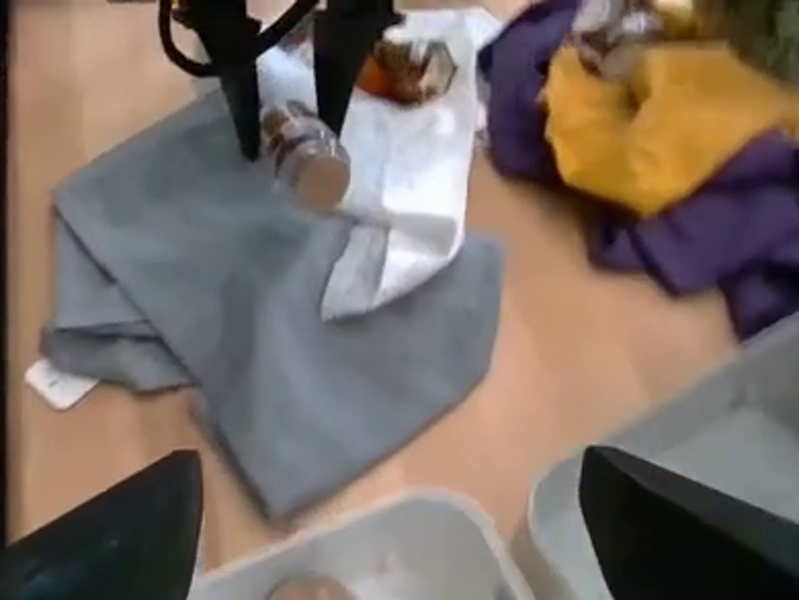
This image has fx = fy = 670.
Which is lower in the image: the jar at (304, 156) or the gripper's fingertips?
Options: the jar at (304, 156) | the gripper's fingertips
the gripper's fingertips
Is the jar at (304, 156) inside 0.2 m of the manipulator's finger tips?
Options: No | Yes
No
